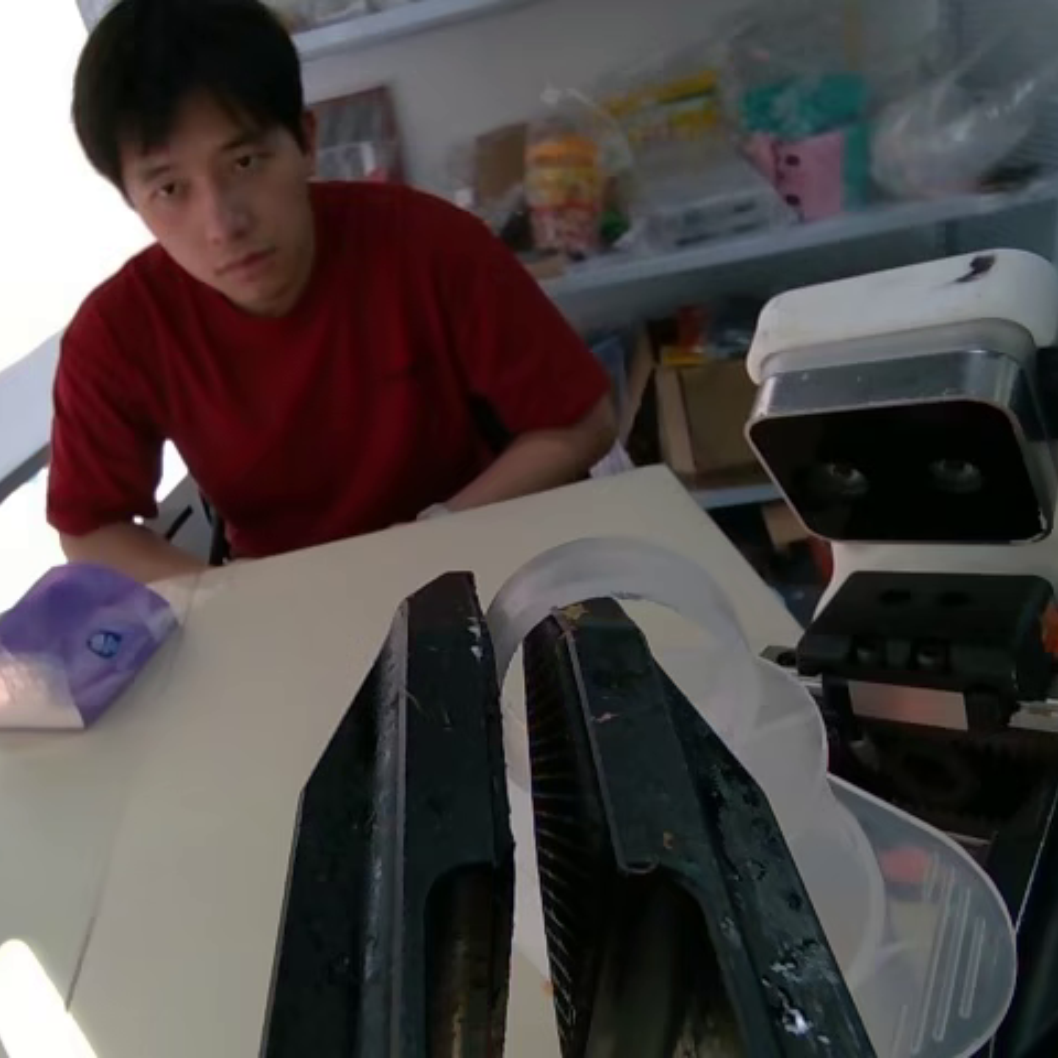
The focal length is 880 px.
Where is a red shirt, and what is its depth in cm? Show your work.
Location: (320, 424)
Edge pixels: (52, 470), (536, 285)
Size in pixels = √((536 − 52)² + (470 − 285)²) = 518 px
Physical size ≈ 57.2 cm
Distance from the camera = focal length × physical size ÷ size in pixels = 880 × 57.2 ÷ 518 = 97.2 cm
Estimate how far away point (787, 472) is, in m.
0.156
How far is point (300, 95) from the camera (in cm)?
75.3
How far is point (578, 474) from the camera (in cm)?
93.7
